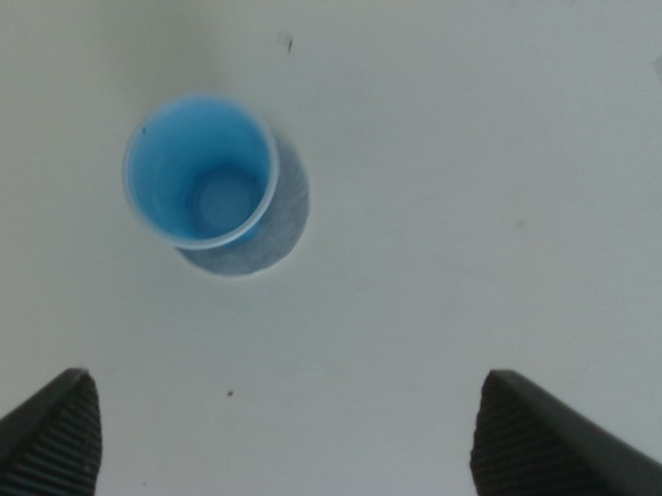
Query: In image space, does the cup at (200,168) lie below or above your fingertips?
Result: Above.
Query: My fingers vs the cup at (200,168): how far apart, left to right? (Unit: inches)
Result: Left by 1.5 in.
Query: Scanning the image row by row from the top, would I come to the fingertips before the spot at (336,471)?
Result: Yes.
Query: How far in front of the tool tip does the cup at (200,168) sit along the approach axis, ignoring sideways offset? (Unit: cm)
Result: Roughly 25.5 cm.
